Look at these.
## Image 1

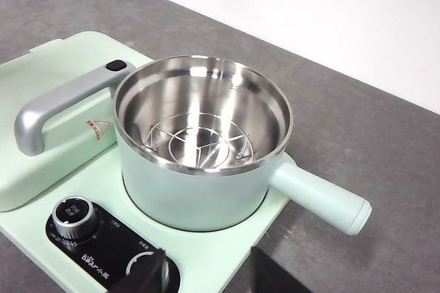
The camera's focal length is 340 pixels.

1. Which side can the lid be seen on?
Left.
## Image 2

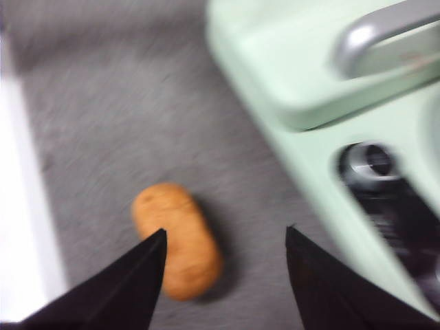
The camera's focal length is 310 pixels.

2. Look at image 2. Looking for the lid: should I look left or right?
Right.
